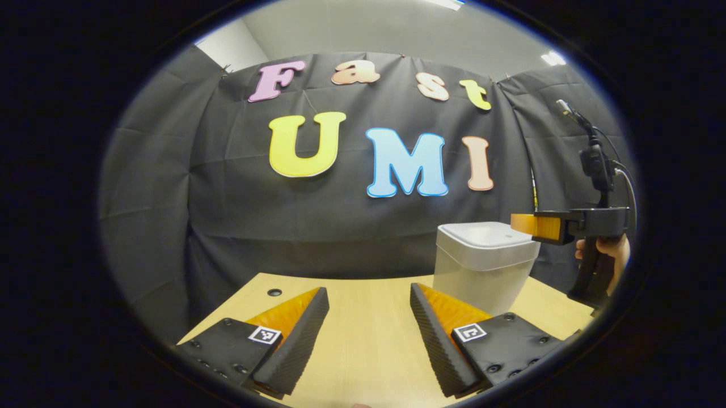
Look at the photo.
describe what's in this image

A fisheye view over an open black and orange gripper shows a light wooden table with a whitish lidded bin, a second gripper device held by a hand on the right, and colorful letters spelling "Fast UMI" on a black curtain behind.

How much distance separates the camera from the wooden table at <368, 345> (centimetres)? Round it.

around 31 cm

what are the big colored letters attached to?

the black cloth backdrop

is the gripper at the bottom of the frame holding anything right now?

no, its jaws are open and empty

Give an estimate of the distance between the wooden table at <368, 345> and the white desktop bin at <482, 266>. (in centimetres) Round it.

around 32 cm

